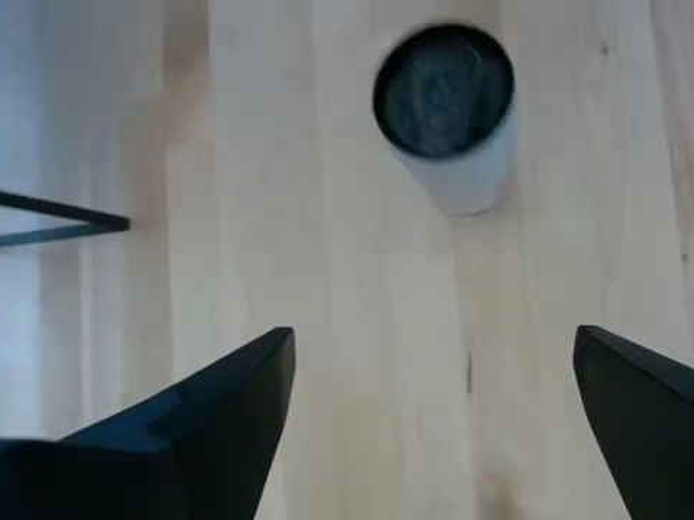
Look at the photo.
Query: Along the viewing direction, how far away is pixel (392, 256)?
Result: 33.9 cm
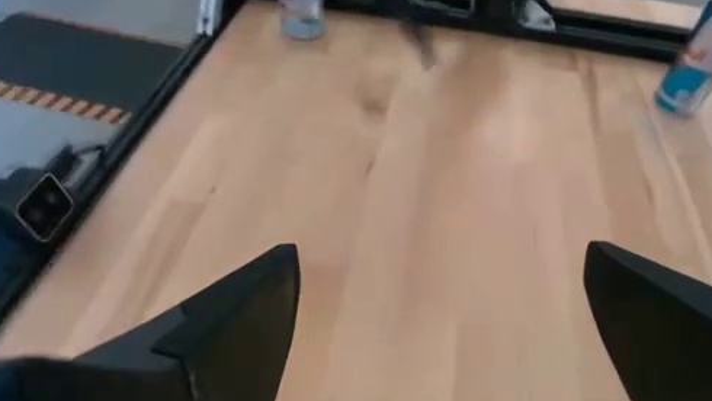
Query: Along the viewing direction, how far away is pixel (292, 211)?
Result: 43.5 cm
